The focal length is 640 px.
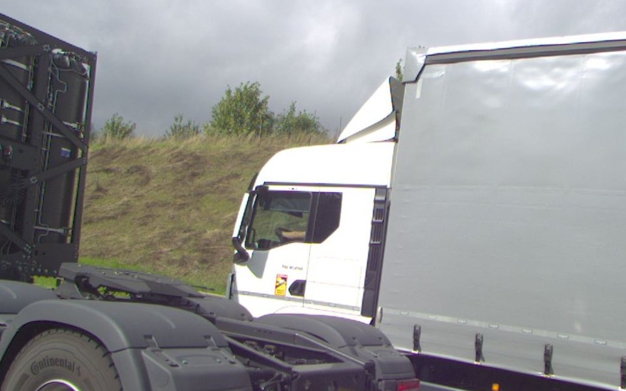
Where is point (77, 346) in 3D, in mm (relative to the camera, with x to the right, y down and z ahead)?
(-1055, 664, 2927)

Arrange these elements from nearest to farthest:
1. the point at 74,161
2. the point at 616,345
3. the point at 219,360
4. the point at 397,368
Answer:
the point at 219,360, the point at 397,368, the point at 616,345, the point at 74,161

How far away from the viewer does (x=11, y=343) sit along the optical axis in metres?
3.23

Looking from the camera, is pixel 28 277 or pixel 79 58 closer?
pixel 28 277

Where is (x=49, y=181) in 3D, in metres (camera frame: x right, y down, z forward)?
(-2.22, -0.09, 5.68)

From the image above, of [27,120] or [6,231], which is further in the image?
[27,120]

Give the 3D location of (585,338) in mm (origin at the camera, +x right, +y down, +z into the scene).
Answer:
(2343, 1180, 5282)

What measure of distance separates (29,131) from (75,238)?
36.5 inches

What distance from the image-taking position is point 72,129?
5.81m

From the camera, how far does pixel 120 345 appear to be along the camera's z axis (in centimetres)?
309

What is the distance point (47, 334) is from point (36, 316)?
107 mm

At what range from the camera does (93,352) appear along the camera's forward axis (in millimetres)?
2965

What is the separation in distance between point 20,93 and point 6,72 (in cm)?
20

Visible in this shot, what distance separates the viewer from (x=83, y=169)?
5849 mm

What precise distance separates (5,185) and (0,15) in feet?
4.14

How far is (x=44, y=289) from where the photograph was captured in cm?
602

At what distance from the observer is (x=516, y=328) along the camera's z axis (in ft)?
19.4

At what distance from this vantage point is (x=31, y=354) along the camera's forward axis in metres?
3.14

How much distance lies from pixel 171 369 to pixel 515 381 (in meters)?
2.35

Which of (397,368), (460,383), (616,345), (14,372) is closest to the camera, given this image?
(14,372)

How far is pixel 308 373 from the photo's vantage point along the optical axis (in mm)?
2367

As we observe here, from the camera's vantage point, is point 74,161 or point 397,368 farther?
point 74,161

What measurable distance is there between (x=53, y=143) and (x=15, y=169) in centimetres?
36
